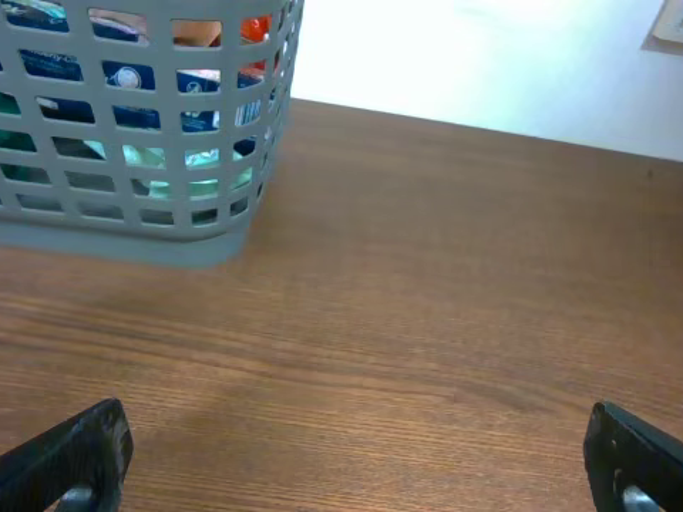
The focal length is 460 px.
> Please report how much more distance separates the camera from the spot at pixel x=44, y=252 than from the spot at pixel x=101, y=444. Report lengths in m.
about 0.245m
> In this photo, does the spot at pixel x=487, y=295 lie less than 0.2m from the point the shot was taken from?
no
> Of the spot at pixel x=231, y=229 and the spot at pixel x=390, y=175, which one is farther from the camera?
the spot at pixel x=390, y=175
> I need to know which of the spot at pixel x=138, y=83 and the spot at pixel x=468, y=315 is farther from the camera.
the spot at pixel x=468, y=315
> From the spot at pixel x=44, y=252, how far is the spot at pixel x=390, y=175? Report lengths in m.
about 0.309m
